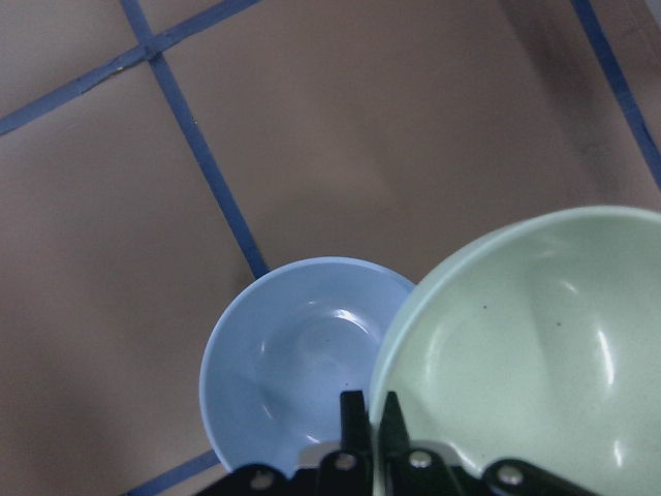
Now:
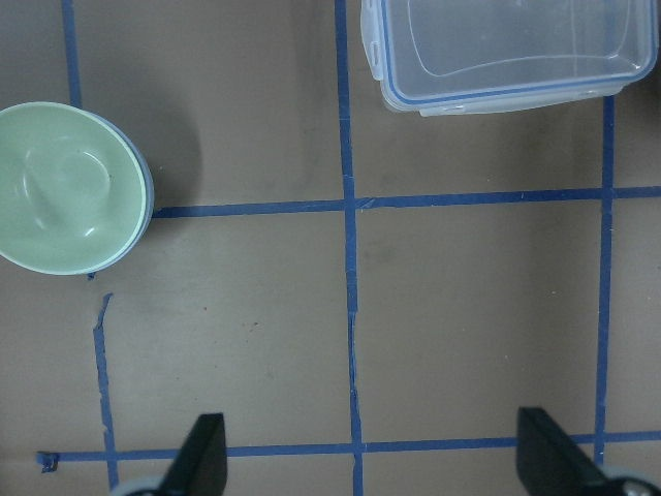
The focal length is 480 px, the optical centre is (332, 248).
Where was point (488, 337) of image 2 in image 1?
out of view
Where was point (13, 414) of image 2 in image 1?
out of view
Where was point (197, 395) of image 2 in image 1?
out of view
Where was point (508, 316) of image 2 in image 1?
out of view
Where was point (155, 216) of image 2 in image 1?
hidden
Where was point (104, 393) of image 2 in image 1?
out of view
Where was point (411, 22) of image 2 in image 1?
out of view
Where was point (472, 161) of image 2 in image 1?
out of view
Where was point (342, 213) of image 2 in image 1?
out of view
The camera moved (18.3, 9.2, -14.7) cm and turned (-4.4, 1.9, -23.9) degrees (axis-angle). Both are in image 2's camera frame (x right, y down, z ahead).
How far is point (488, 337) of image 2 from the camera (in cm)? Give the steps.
Same point in image 1: out of view, so can't triangulate
Estimated depth ≈ 46.1 cm
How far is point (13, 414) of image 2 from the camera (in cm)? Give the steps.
Same point in image 1: out of view, so can't triangulate
Estimated depth ≈ 47.7 cm
